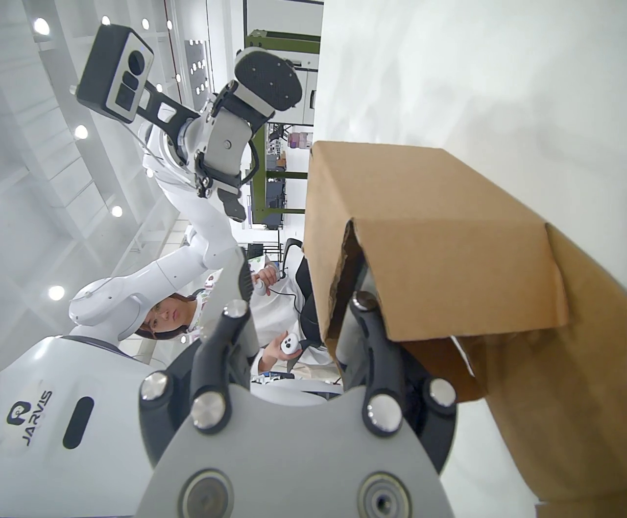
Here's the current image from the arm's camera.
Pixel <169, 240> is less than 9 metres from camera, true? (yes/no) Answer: yes
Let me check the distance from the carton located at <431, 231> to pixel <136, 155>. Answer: 6141 millimetres
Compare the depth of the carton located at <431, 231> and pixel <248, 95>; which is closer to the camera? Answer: the carton located at <431, 231>
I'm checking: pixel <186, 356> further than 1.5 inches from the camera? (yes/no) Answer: yes
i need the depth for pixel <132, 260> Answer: 4581 millimetres
